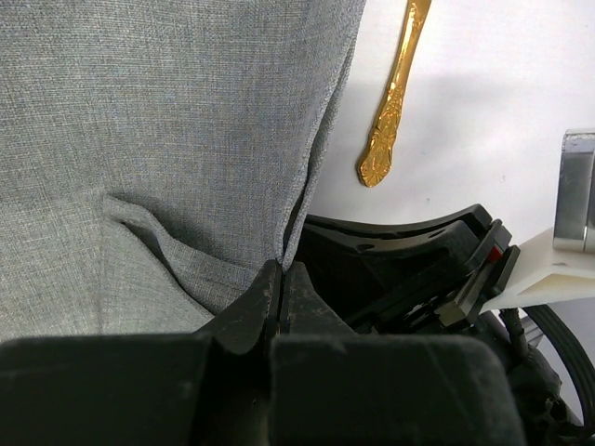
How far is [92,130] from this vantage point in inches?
6.19

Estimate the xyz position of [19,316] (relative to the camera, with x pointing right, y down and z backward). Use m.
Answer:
(-0.141, 0.044, -0.181)

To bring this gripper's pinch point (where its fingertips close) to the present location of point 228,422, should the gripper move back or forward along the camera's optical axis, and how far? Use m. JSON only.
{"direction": "back", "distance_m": 0.099}

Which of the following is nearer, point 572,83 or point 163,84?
point 163,84

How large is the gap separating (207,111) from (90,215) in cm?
7.6

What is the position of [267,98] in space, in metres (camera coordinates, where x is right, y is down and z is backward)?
(-0.017, -0.065, -0.183)

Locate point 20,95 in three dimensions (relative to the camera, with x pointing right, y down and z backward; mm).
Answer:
(-109, -52, -140)

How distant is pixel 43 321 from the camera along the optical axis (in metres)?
0.188

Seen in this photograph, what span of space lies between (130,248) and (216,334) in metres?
0.130

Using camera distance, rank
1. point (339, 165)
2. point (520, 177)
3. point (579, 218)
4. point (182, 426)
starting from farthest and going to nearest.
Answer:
1. point (520, 177)
2. point (339, 165)
3. point (579, 218)
4. point (182, 426)

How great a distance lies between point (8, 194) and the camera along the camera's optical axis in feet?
0.508

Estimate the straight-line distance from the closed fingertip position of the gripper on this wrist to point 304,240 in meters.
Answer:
0.036

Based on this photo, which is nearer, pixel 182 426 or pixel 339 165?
pixel 182 426

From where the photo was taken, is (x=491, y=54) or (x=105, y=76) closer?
(x=105, y=76)

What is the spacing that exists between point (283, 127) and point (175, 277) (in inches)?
3.95

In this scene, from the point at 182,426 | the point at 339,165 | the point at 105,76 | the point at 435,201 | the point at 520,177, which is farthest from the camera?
the point at 520,177

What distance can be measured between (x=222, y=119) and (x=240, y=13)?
47 mm

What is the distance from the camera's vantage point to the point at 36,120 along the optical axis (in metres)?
0.146

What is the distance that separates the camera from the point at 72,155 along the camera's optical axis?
159 millimetres

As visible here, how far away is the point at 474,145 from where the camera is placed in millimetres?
288

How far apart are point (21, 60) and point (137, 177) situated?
61 mm

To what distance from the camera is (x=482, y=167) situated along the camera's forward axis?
0.307 m

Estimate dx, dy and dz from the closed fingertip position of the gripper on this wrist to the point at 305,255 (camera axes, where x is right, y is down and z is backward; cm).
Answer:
(0.9, -0.3, -3.4)

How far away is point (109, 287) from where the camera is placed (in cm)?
19.4

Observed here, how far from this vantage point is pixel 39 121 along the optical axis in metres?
0.147

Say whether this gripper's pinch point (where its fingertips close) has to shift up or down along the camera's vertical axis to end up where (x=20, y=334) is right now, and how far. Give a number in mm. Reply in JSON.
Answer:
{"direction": "down", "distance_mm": 39}
